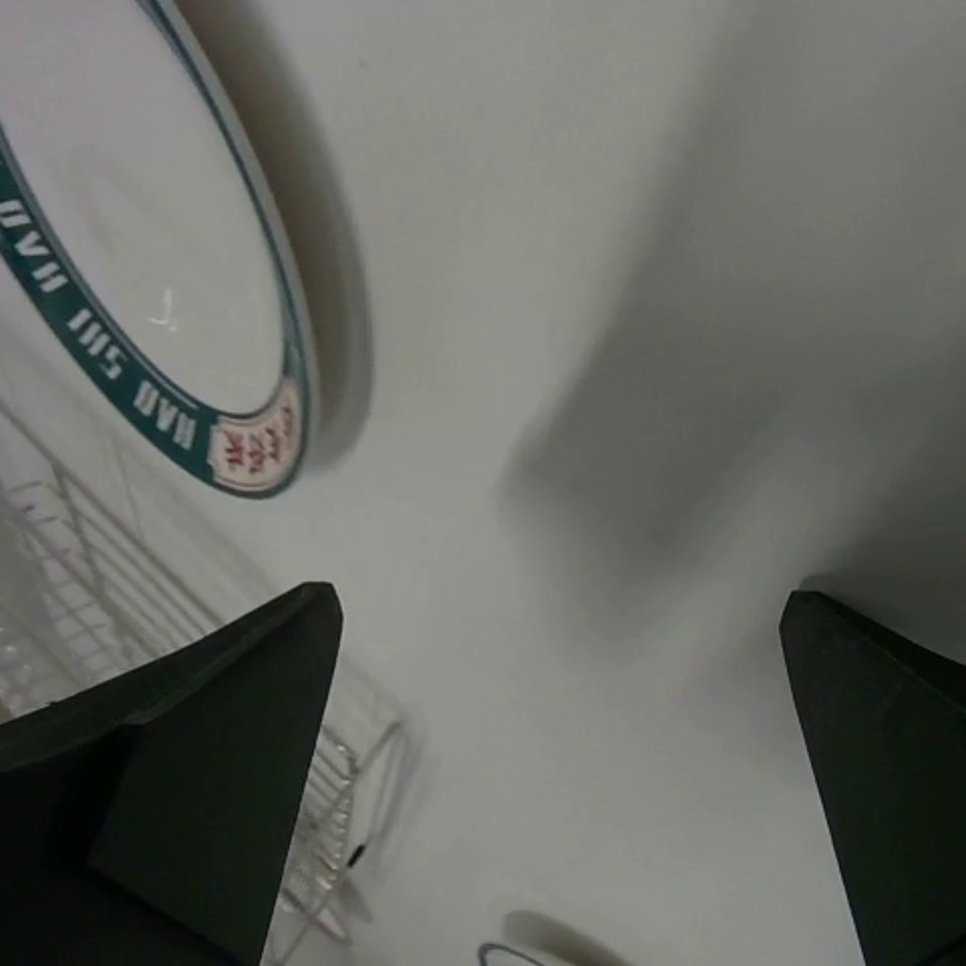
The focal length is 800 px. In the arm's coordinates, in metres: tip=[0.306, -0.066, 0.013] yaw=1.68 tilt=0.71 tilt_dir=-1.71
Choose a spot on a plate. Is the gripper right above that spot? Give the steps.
Plate: pixel (89, 135)
Going straight down, the gripper lands at: (640, 533)
Error right in the picture ≈ -0.186 m
Error up in the picture ≈ 0.049 m
Picture right, in the arm's axes = (cos(yaw), sin(yaw)) = (cos(1.68), sin(1.68)) = (-0.109, 0.994)
Picture up, in the arm's axes = (-sin(yaw), cos(yaw)) = (-0.994, -0.109)
Move = error right * picture right + error up * picture up = -0.186 * (-0.109, 0.994) + 0.049 * (-0.994, -0.109) = (-0.028, -0.190) m
Goal = tip + move = (0.306, -0.066) + (-0.028, -0.190) = (0.278, -0.256) m
Distance to move = sqrt((-0.028)^2 + (-0.190)^2) = 0.192 m
Lined up (within 0.02 m)? 0.192 >= 0.02, so no
